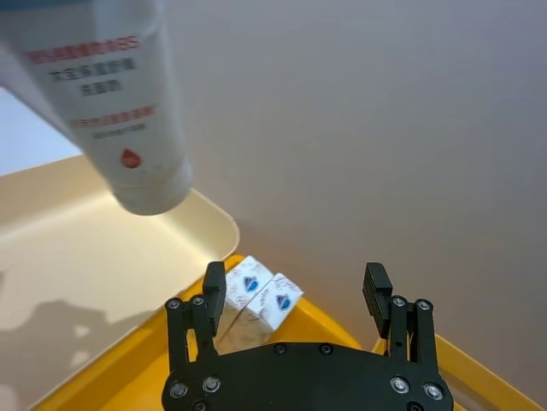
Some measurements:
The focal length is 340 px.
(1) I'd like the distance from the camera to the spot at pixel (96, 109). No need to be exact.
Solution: 14 cm.
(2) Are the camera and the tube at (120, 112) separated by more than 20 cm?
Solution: No.
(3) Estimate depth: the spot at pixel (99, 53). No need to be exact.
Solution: 13 cm.
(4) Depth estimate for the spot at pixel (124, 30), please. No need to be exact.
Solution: 13 cm.
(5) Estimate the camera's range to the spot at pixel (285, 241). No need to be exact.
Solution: 41 cm.
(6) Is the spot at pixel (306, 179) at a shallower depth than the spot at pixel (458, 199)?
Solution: No.
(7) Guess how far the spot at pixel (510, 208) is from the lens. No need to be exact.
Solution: 26 cm.
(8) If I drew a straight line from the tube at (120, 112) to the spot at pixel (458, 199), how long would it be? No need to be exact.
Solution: 26 cm.
